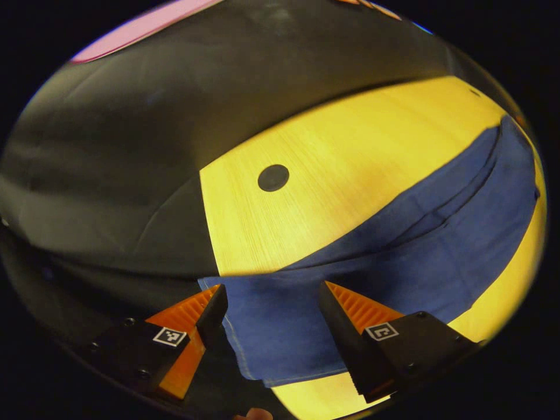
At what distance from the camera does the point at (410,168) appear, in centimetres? Around 23.1 centimetres.
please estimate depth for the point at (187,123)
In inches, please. Close to 10.2 inches.
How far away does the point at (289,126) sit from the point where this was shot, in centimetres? Close to 35.4 centimetres.
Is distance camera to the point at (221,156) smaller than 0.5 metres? yes
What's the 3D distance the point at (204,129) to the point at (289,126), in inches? The distance is about 6.8 inches.
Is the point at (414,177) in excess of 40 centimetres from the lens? no
